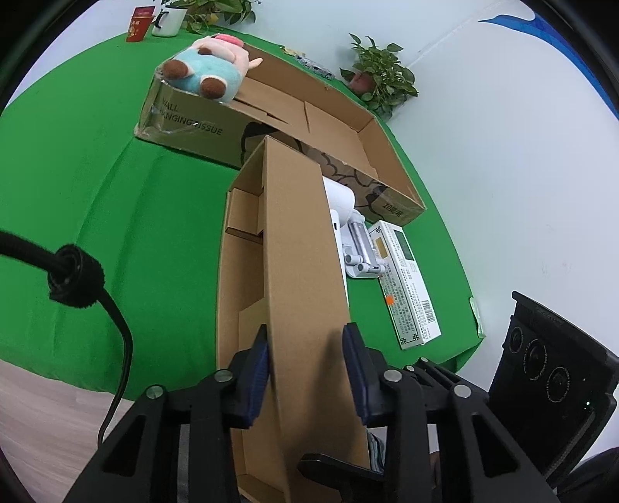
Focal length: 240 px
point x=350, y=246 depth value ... 275 millimeters
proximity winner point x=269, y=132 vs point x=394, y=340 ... point x=269, y=132
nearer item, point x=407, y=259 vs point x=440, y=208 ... point x=407, y=259
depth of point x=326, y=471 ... 62 millimeters
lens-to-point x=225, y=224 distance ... 204 millimeters
